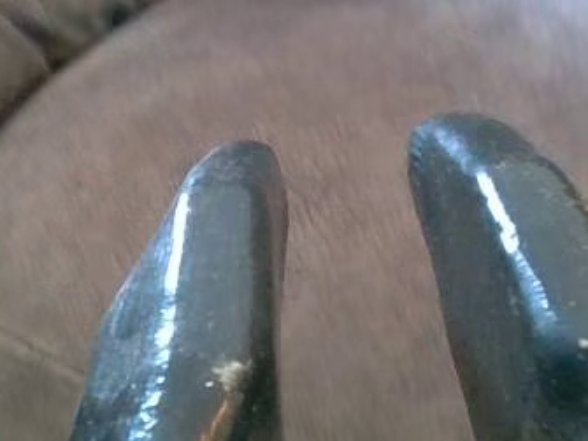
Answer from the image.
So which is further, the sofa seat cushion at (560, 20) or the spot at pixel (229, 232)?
sofa seat cushion at (560, 20)

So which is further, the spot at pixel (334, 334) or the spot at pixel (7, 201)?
spot at pixel (7, 201)

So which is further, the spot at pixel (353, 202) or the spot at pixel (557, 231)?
spot at pixel (353, 202)

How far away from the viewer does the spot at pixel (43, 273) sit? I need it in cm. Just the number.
25.4

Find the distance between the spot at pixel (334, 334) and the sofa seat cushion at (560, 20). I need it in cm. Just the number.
18.8

